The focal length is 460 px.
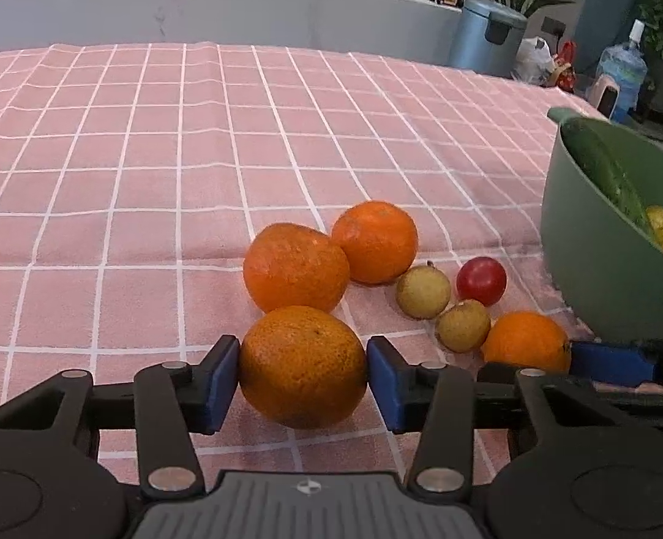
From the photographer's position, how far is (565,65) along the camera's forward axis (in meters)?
1.898

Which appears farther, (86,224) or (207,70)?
(207,70)

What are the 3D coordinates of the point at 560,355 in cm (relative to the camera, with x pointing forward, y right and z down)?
(17.8, 9.9, 3.8)

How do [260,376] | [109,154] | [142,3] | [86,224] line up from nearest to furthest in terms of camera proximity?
[260,376] < [86,224] < [109,154] < [142,3]

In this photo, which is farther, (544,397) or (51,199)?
(51,199)

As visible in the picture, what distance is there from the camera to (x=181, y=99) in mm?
341

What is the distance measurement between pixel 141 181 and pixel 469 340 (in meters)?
0.204

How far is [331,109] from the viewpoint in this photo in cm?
37.6

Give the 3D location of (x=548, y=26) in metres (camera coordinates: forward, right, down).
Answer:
(1.953, 1.158, -1.237)

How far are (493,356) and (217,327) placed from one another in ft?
0.394

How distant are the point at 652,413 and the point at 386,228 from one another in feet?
0.475

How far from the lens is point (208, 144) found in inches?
11.71

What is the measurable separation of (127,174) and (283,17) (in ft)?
4.716

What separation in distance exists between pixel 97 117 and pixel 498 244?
0.300 metres

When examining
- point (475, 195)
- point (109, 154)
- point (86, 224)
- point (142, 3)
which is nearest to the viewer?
point (86, 224)

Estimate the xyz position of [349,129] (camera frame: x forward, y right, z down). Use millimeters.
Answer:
(354, 15, -111)

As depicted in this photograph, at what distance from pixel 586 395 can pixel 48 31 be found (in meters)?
1.731

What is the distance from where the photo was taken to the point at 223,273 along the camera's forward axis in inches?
8.53

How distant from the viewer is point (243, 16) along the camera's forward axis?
1.395 m

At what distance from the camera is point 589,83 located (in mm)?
2179

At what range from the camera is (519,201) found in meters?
0.323

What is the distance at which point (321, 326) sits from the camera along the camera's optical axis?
0.466 ft

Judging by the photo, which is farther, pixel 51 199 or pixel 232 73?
pixel 232 73
